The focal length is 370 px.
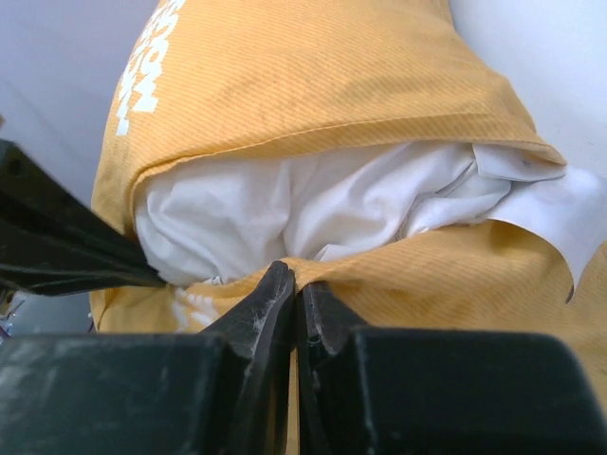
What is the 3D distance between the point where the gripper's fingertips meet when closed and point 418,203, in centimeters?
6.3

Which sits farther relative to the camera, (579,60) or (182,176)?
(579,60)

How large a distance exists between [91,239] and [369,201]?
0.151 metres

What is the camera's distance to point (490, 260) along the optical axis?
147mm

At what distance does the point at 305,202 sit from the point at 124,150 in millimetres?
104

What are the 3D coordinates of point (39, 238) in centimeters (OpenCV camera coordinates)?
(-13.0, 0.7, 18.3)

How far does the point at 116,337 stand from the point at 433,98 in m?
0.158

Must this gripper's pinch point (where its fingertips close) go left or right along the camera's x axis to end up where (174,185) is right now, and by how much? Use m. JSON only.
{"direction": "left", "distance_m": 0.059}

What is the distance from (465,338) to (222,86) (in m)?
0.179

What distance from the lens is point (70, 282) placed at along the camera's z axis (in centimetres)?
22.0

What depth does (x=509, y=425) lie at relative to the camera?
0.029 m

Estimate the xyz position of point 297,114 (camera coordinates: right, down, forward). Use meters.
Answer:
(-0.002, -0.049, 0.166)

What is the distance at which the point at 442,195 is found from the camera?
165 mm

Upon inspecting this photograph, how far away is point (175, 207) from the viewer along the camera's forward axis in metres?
0.184

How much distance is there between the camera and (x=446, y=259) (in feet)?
0.467

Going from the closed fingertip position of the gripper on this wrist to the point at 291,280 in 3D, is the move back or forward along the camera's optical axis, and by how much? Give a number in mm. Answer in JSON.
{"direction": "back", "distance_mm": 29}

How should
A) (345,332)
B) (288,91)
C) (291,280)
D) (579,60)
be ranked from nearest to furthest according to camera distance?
(345,332)
(291,280)
(288,91)
(579,60)

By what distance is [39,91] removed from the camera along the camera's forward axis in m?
0.685

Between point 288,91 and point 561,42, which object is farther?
point 561,42

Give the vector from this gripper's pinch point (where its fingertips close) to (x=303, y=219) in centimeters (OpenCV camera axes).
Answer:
(0.3, -2.1, 2.6)

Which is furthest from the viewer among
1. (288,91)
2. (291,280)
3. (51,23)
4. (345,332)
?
(51,23)

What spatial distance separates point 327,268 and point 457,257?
5.2cm

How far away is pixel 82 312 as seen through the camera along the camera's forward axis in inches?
27.12

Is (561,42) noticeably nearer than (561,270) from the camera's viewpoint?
No

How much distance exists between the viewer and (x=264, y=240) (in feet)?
0.590

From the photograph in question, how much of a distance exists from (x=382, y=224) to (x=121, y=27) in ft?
2.388

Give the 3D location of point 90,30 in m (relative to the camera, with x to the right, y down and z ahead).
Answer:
(-0.379, -0.350, 0.663)
